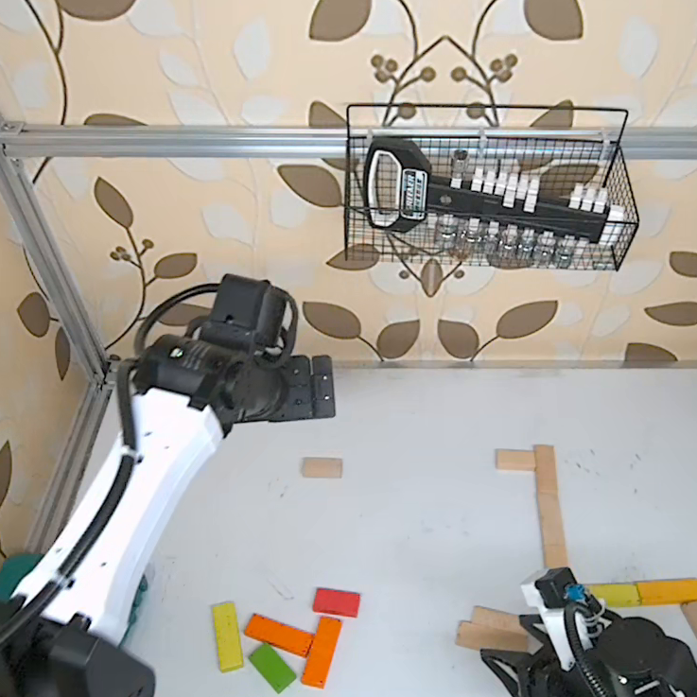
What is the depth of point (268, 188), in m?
1.002
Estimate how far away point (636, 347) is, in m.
1.233
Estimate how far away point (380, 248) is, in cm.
110.6
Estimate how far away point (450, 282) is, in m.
1.134
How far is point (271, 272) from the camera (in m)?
1.121
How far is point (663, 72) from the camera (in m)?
0.874
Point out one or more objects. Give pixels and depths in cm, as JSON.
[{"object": "amber yellow block", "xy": [659, 591], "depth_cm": 93.7}, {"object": "wood small block", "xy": [508, 461], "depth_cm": 108.9}, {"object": "wood long block tilted", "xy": [547, 480], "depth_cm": 107.2}, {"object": "black socket tool set", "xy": [401, 190], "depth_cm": 87.4}, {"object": "back wire basket", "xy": [598, 160], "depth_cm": 93.4}]
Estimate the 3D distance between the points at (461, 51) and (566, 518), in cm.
64.9
